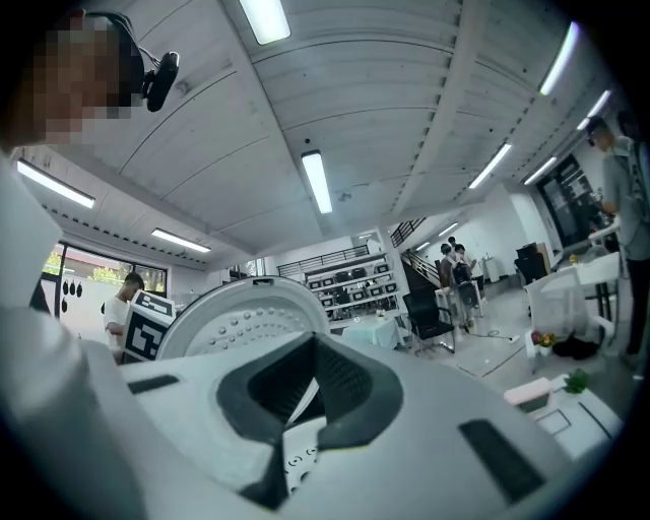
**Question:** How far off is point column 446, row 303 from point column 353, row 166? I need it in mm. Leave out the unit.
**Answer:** 3001

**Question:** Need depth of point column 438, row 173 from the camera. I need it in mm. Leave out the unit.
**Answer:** 2204

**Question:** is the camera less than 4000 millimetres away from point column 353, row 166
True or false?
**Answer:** true

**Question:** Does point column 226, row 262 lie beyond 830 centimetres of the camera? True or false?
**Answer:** false

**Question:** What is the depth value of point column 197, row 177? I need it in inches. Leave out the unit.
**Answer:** 59.0

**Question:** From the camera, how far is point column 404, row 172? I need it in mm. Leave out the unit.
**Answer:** 2188

